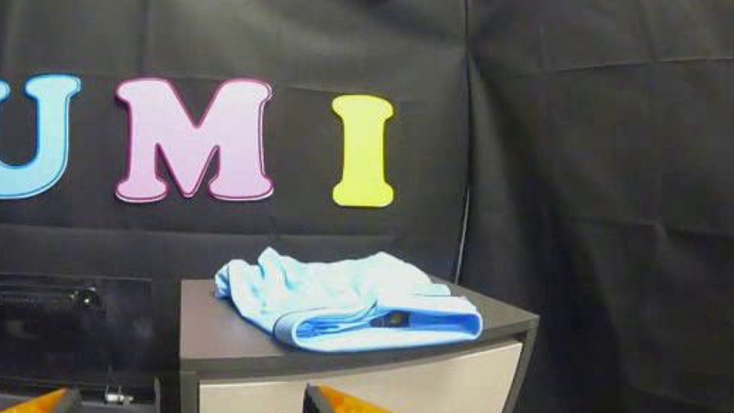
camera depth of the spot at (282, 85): 1032 millimetres
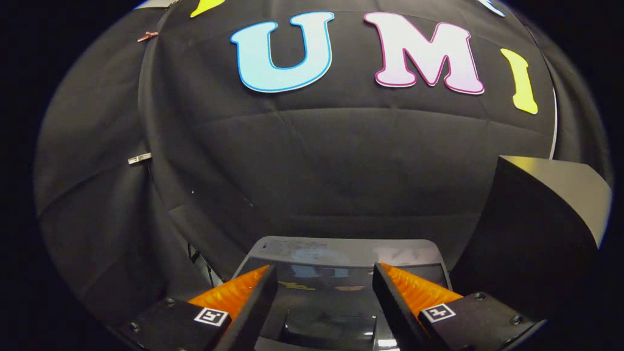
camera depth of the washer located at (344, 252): 331 millimetres
